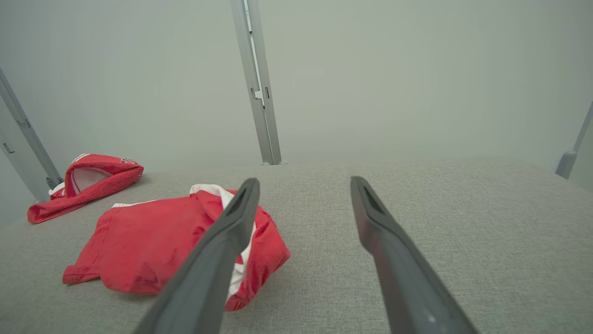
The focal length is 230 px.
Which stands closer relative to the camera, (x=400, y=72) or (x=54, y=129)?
(x=400, y=72)

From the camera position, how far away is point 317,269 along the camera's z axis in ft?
0.806

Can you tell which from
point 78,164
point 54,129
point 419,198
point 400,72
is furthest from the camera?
point 54,129

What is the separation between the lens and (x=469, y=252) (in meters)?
0.245

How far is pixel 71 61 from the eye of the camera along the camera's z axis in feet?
2.538

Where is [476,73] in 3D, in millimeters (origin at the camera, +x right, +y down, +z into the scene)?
(512, -260, 633)

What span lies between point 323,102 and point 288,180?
1.282ft

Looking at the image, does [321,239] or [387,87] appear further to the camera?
[387,87]

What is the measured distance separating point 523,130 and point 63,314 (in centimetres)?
108.3

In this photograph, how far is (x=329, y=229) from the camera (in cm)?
29.6

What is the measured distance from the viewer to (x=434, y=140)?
0.731m

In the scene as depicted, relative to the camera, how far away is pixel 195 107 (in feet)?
2.608

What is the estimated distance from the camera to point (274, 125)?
31.05 inches

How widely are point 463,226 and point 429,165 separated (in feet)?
0.604

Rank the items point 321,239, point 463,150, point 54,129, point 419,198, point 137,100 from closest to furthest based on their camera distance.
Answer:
point 321,239 → point 419,198 → point 463,150 → point 137,100 → point 54,129

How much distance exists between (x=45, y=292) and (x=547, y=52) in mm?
1139

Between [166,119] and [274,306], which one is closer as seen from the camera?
[274,306]

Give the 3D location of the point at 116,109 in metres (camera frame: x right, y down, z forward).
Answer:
(-0.671, -0.210, 0.834)

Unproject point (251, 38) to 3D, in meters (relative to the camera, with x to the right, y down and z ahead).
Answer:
(-0.132, -0.379, 0.675)

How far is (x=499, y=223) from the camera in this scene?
0.276 m

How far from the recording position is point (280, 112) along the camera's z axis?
763 millimetres

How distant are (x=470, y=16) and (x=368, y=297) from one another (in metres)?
0.743

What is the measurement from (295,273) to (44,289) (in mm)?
311
